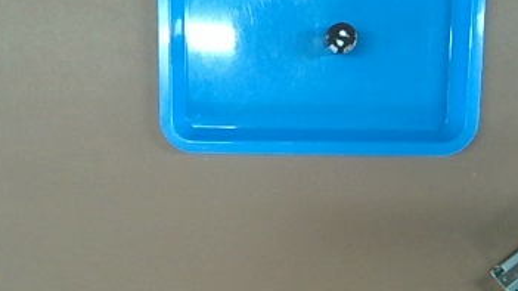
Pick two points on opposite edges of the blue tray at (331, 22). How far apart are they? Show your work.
True size ~ 33.3 cm
Edge pixels: (158, 22), (483, 22)
Size in pixels = 483 - 158 = 325 px
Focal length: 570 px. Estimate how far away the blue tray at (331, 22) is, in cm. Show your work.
Depth = focal length * true size / size in pixels = 570 * 33.3 / 325 = 58.4 cm
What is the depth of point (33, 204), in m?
0.655
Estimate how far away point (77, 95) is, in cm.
63.5
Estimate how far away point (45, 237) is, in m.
0.660
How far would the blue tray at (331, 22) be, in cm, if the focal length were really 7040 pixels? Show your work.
Depth = focal length * true size / size in pixels = 7040 * 33.3 / 325 = 721.3 cm
